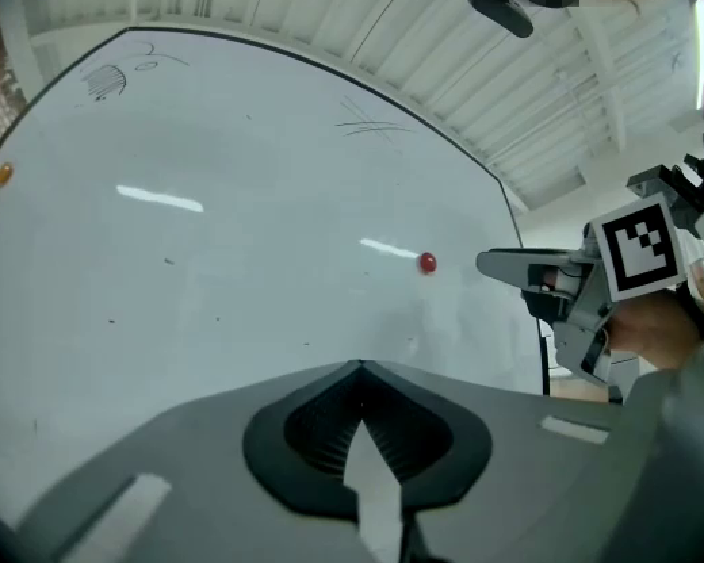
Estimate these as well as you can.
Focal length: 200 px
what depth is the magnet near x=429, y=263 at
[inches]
10.9 inches
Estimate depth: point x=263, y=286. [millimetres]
179 millimetres
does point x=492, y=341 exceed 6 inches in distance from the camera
yep
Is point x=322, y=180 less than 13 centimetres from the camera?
nope
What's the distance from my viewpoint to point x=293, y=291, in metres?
0.191 metres
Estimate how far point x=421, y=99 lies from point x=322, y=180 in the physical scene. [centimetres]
187.5 centimetres
